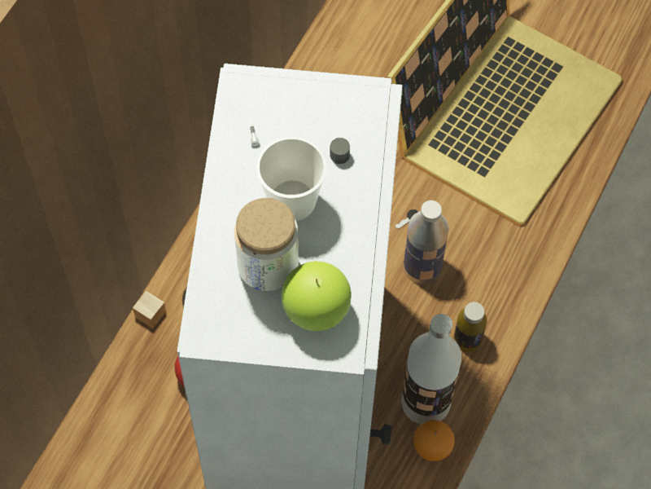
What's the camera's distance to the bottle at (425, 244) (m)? 2.28 meters
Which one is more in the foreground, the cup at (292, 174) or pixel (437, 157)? The cup at (292, 174)
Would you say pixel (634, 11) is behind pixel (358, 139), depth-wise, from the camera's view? Yes
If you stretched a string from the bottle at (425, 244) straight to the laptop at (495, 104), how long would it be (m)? 0.38 meters
